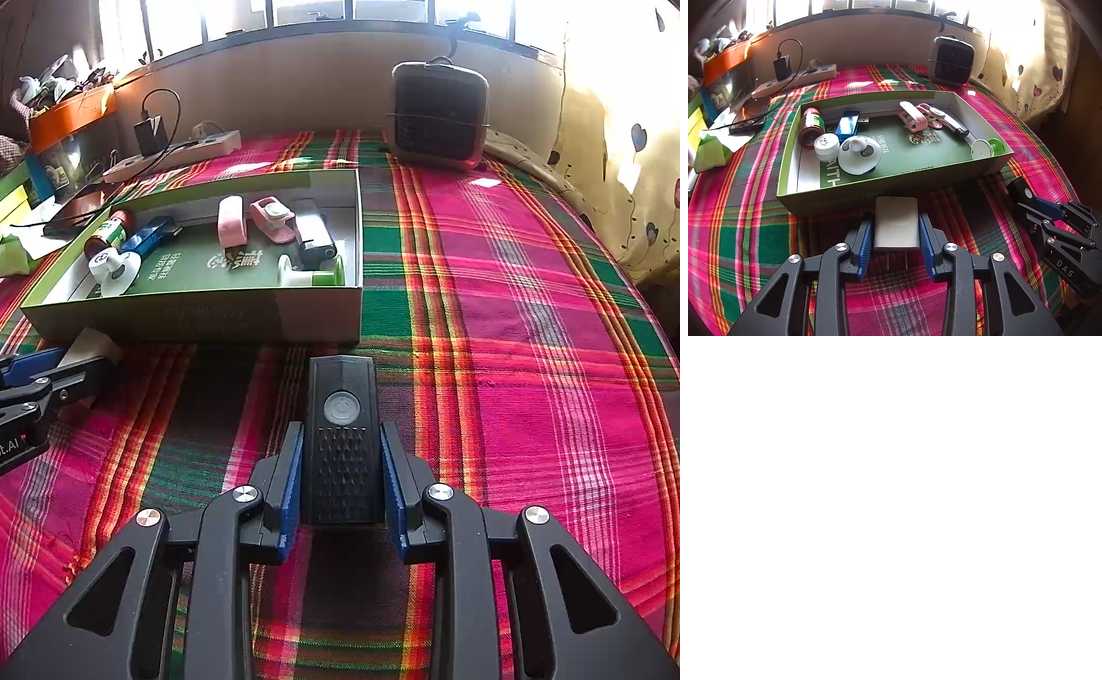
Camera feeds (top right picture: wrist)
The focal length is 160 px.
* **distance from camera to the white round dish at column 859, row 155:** 5.6 inches.
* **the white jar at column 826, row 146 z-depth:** 5.7 inches.
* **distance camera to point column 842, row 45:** 14.6 inches.
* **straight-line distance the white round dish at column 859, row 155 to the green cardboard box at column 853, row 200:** 1.7 inches.
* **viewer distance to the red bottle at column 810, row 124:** 5.8 inches.
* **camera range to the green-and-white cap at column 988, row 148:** 5.9 inches.
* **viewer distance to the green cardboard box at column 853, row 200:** 4.7 inches.
